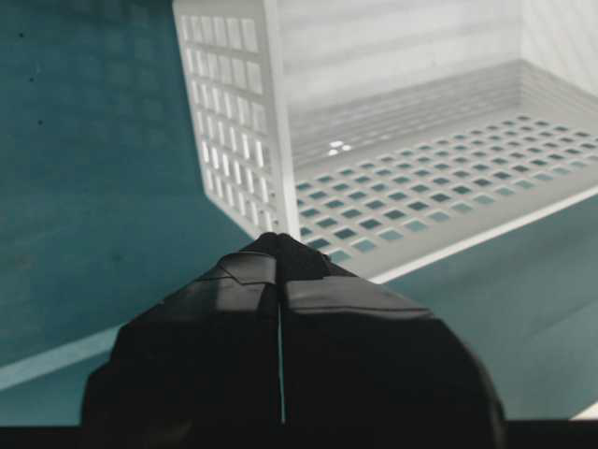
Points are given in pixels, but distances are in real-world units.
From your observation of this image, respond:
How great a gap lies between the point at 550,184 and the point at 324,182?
0.12 m

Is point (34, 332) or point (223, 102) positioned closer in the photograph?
point (223, 102)

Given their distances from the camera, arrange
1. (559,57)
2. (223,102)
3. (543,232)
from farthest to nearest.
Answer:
(543,232) > (559,57) > (223,102)

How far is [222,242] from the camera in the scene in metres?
0.35

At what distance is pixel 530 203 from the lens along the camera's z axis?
11.94 inches

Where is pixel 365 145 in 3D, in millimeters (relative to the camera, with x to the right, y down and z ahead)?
(49, -47, 367)

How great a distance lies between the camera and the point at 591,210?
53.3 centimetres

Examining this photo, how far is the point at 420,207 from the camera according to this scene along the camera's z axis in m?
0.30

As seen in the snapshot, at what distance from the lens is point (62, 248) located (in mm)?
305

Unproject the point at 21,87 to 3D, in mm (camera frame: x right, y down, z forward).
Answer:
(-119, -60, 266)

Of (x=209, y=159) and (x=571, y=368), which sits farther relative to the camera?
(x=571, y=368)

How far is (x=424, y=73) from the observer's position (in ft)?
1.24

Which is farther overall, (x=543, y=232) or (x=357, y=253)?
(x=543, y=232)

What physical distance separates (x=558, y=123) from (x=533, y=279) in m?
0.17

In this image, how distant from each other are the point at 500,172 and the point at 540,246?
204mm

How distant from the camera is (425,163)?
1.140 feet

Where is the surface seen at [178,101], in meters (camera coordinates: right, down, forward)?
(-0.055, -0.062, 0.306)

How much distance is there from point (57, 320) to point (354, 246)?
16.9cm

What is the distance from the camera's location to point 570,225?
522 millimetres

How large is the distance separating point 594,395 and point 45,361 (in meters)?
0.57

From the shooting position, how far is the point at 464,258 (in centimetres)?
46.6

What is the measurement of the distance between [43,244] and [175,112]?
94mm

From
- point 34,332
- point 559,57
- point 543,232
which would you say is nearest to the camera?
point 34,332
